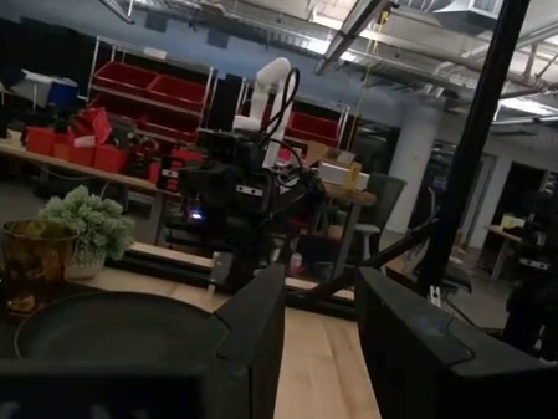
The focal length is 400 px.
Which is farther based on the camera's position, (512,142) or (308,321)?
(512,142)

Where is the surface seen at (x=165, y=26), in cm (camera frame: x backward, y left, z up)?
(-531.9, 147.1, 237.9)

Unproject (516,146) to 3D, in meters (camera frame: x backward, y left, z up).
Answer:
(-5.215, -3.136, 0.836)

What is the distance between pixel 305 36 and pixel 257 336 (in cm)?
560.2

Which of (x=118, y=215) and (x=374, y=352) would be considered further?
(x=118, y=215)

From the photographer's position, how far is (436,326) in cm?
7.0

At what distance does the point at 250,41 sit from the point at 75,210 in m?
5.214

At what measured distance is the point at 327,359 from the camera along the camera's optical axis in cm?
61.8

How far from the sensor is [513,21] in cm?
71.1

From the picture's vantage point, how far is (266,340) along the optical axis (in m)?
0.071

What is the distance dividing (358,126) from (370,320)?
5510mm

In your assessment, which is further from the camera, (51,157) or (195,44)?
(195,44)

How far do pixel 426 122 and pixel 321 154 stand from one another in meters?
3.048

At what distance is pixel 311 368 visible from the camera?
583 millimetres

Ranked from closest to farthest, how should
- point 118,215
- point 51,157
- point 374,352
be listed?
point 374,352
point 118,215
point 51,157

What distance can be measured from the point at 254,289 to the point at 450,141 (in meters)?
5.870

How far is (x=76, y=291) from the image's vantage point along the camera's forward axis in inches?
23.83

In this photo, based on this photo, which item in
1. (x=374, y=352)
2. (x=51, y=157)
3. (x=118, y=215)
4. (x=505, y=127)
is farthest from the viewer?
(x=505, y=127)

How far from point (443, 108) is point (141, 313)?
5581mm

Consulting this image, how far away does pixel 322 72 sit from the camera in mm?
5366

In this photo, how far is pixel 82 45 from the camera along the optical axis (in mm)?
5029

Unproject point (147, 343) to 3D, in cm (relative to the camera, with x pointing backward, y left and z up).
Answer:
(-52.9, 17.3, -17.7)

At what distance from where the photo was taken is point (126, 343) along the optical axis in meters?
0.517
